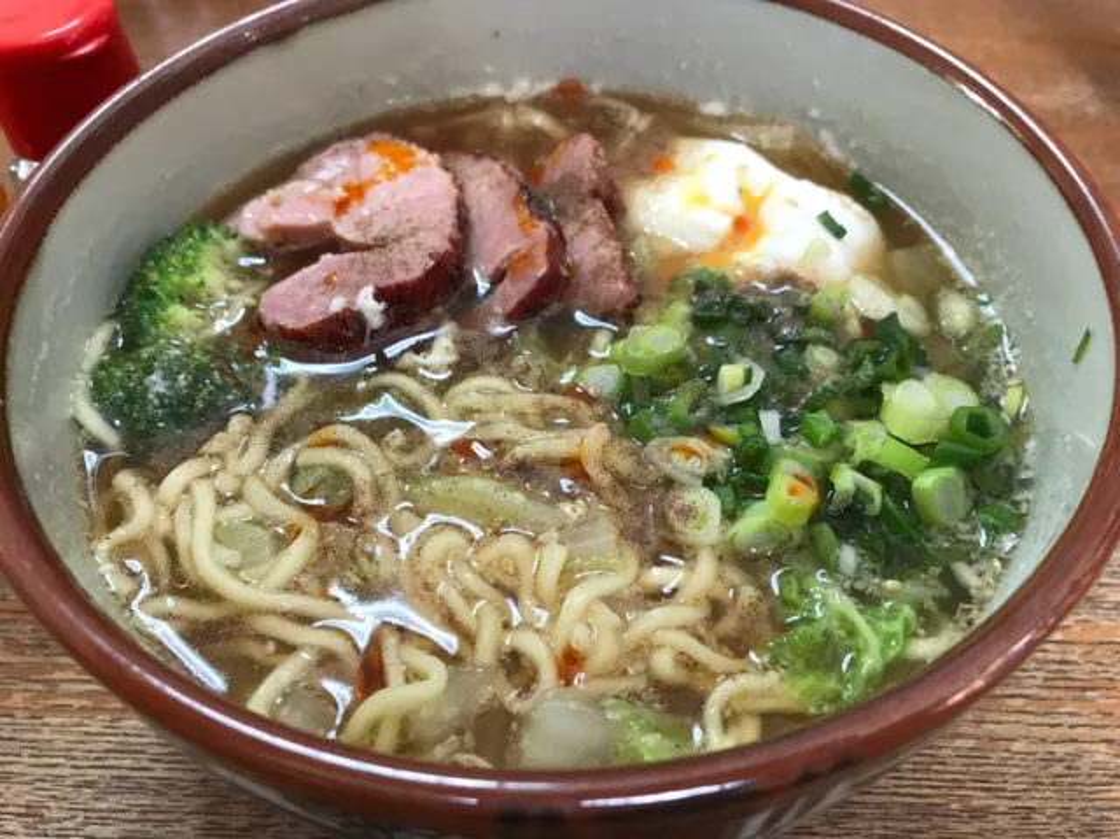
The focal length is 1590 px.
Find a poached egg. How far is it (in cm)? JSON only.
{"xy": [749, 216], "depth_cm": 31.6}
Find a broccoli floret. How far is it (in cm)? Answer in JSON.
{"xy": [172, 389], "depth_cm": 27.9}
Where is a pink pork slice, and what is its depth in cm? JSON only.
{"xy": [354, 198], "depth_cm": 31.4}
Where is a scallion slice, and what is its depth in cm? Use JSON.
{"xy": [651, 349], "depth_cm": 28.5}
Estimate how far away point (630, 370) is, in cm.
28.6
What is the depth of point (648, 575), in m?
0.264
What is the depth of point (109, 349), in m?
0.290
